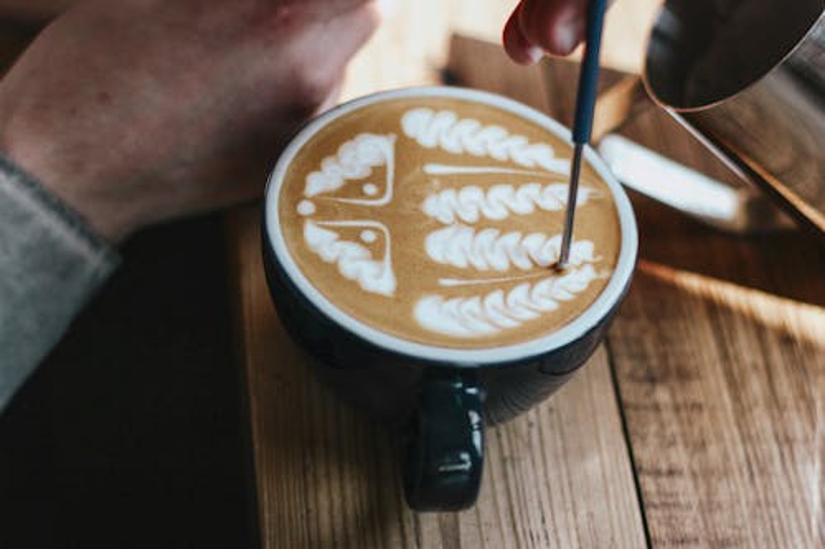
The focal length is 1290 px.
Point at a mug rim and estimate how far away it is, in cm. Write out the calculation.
Location: (436, 350)
Opposite edges: (264, 198), (631, 277)
Span in the image = sqrt((631 - 264)**2 + (277 - 198)**2) = 375 px
Actual span ~ 11.1 cm
Depth = focal length * actual span / span in the image = 1290 * 11.1 / 375 = 38.2 cm
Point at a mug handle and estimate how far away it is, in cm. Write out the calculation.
Location: (444, 444)
Opposite edges: (438, 510), (452, 370)
Span in the image = sqrt((452 - 438)**2 + (510 - 370)**2) = 141 px
Actual span ~ 3.9 cm
Depth = focal length * actual span / span in the image = 1290 * 3.9 / 141 = 35.7 cm
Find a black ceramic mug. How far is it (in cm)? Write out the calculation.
Location: (408, 365)
Opposite edges: (358, 101), (474, 500)
Span in the image = sqrt((474 - 358)**2 + (500 - 101)**2) = 416 px
Actual span ~ 12.0 cm
Depth = focal length * actual span / span in the image = 1290 * 12.0 / 416 = 37.2 cm
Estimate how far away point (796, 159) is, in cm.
41.9
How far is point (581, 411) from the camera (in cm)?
44.1
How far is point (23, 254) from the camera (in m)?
0.42
